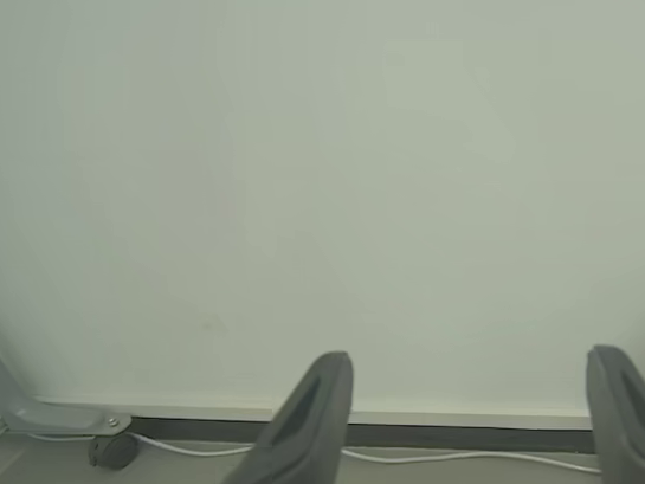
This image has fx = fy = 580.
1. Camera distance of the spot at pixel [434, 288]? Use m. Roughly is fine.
about 0.71m
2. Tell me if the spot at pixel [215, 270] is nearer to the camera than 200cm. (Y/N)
Y
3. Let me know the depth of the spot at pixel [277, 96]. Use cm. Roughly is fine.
about 67cm
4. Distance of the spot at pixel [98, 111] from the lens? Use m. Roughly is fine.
about 0.76m
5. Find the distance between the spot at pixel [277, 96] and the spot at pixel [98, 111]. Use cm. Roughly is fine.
about 23cm
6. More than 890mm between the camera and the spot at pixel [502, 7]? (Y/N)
N
